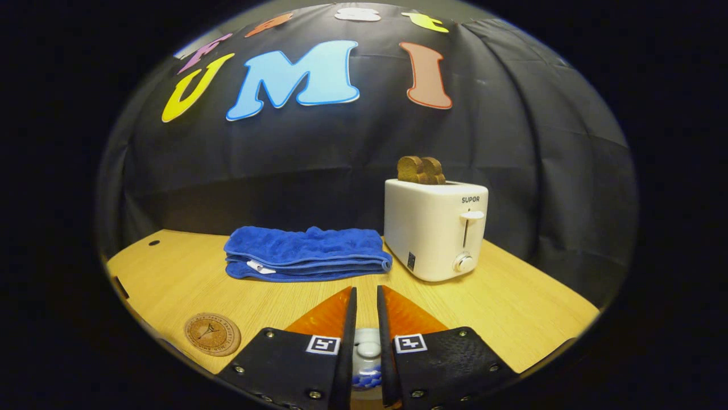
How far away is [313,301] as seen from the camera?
213mm

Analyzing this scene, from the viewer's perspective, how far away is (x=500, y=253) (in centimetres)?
31.3

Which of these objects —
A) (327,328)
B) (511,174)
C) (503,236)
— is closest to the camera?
(327,328)

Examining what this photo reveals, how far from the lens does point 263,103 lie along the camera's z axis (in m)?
0.322

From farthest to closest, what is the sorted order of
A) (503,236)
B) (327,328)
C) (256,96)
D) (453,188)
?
(503,236) → (256,96) → (453,188) → (327,328)

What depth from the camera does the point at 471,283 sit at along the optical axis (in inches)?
9.14

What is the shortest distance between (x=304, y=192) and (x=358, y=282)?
26.0 centimetres

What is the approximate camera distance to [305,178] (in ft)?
1.307

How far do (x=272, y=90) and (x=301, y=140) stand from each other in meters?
0.183

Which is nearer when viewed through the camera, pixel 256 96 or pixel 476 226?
pixel 476 226

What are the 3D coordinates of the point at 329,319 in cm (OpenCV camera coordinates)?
(-2.1, 7.6, 9.1)

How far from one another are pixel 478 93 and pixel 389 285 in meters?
0.670

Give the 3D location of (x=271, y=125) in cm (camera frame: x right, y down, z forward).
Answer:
(-21.7, -22.1, 34.5)

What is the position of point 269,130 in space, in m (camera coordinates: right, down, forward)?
(-0.220, -0.208, 0.348)

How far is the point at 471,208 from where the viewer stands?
8.76 inches

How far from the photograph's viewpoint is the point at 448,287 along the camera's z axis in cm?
23.5

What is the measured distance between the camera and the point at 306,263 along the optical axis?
274mm

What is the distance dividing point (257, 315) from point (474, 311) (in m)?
0.276

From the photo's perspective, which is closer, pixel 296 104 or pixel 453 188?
pixel 453 188

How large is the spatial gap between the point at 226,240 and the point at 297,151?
1.120ft

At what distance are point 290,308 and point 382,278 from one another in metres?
0.157

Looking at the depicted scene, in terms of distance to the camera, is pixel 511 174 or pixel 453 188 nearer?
pixel 453 188

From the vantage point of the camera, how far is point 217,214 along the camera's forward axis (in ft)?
1.286
